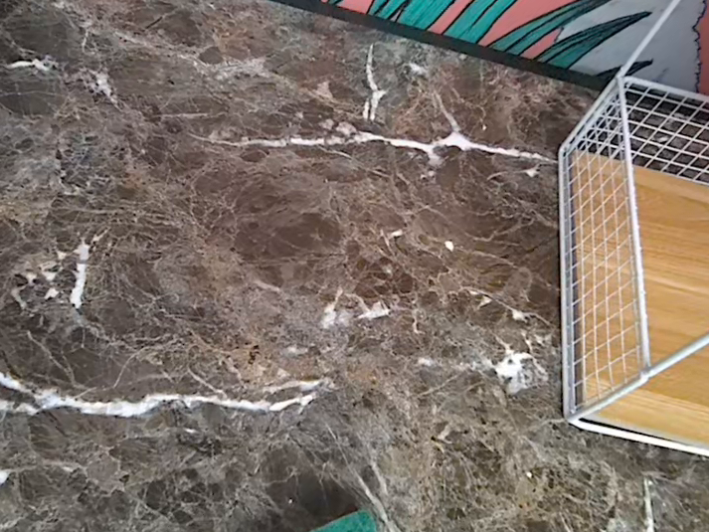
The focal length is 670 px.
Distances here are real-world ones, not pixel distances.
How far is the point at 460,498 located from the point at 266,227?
0.192 meters

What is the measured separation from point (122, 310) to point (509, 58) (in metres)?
0.375

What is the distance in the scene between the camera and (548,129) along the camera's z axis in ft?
1.712

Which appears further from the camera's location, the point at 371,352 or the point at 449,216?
the point at 449,216

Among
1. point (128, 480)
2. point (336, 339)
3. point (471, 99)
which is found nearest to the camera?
point (128, 480)

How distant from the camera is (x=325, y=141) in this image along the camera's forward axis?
1.546ft

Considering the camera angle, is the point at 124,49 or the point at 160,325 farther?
the point at 124,49

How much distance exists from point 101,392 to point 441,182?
258 millimetres

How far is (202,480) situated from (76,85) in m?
0.262

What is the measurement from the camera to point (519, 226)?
0.477m

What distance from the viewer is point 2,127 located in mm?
419

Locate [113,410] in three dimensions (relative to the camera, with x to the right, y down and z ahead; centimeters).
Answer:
(-13.1, 7.2, 36.3)

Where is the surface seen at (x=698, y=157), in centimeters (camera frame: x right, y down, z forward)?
(27.3, -8.3, 54.1)

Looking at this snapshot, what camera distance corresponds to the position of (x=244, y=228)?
1.401 feet

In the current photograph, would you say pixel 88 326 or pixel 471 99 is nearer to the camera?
pixel 88 326

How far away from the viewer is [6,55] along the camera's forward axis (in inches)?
17.46

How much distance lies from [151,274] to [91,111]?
121 mm

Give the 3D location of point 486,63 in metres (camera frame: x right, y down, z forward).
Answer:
(0.106, -0.155, 0.540)

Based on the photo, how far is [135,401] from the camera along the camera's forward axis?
36.7 cm

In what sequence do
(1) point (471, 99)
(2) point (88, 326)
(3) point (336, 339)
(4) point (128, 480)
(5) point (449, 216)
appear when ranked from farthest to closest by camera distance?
(1) point (471, 99) > (5) point (449, 216) > (3) point (336, 339) > (2) point (88, 326) > (4) point (128, 480)

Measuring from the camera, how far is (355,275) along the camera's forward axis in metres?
0.431

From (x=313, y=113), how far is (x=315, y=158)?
0.121ft

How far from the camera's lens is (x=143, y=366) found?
1.232 ft
